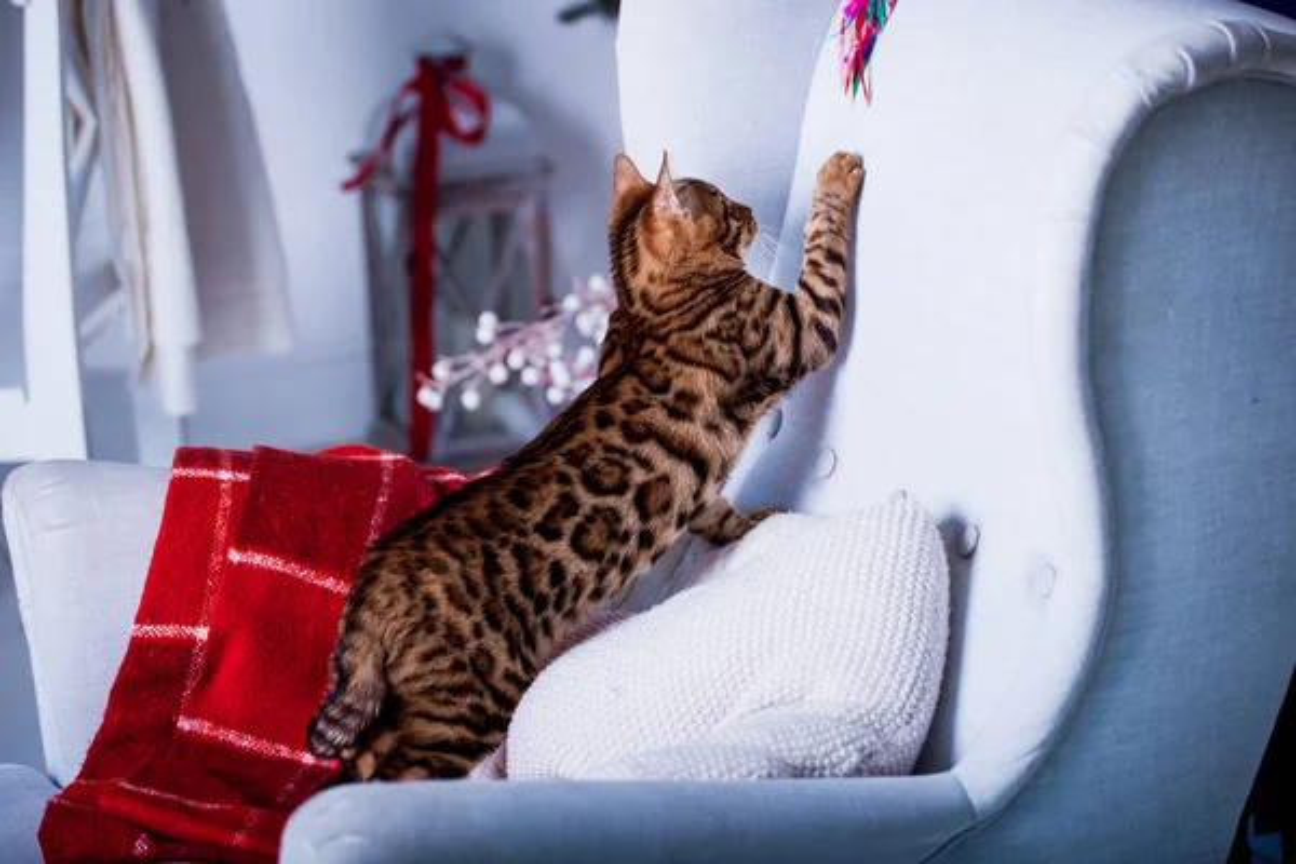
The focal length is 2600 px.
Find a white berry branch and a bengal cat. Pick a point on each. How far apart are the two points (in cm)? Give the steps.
White berry branch: pixel (528, 351), depth ~ 288.5 cm
Bengal cat: pixel (586, 478), depth ~ 201.1 cm
Offset across the image ~ 15.2 cm
Depth offset = 288.5 - 201.1 = 87.4 cm
Distance = sqrt(offset across the image**2 + depth offset**2) = sqrt(15.2**2 + 87.4**2) = 88.7 cm
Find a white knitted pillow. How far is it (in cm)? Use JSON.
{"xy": [759, 664], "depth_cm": 179.9}
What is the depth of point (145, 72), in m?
3.074
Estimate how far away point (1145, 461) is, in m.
1.695
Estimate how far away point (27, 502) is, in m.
2.096
